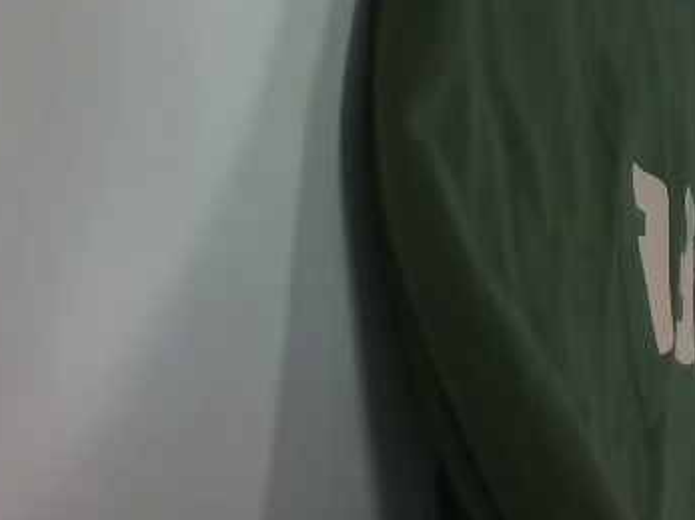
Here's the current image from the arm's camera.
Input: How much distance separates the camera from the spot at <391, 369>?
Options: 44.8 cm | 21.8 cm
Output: 21.8 cm
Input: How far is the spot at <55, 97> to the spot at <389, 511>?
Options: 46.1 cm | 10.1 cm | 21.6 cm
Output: 10.1 cm
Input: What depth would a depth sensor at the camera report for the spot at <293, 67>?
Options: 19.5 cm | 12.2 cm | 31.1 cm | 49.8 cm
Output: 19.5 cm
